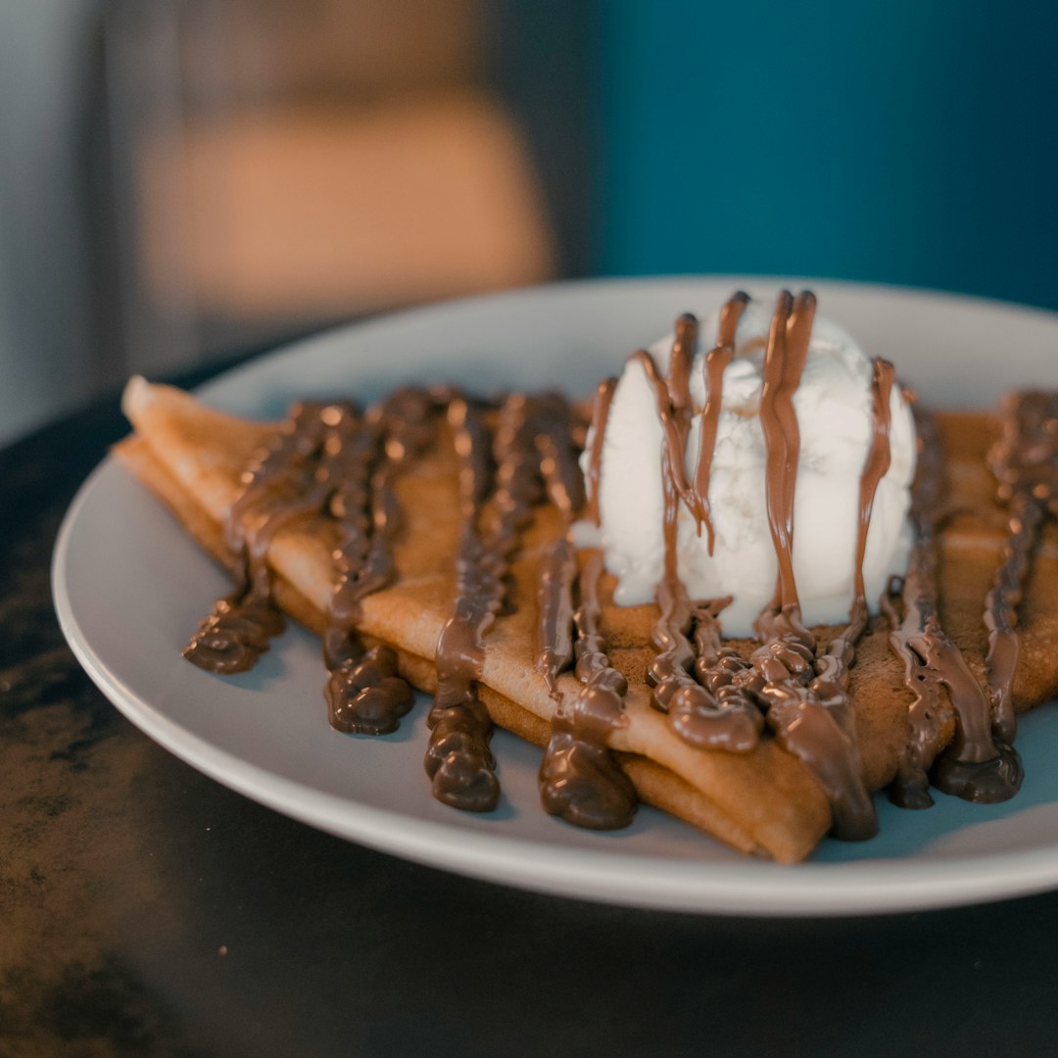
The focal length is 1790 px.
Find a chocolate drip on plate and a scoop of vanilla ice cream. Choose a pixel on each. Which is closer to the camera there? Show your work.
Chocolate drip on plate: at (589, 731), depth ≈ 30.0 cm
Scoop of vanilla ice cream: at (744, 483), depth ≈ 34.0 cm
Comparison: 30.0 < 34.0
Closer to the camera: chocolate drip on plate
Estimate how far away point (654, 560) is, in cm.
34.8
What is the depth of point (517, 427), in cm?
41.6
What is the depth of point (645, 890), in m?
0.256
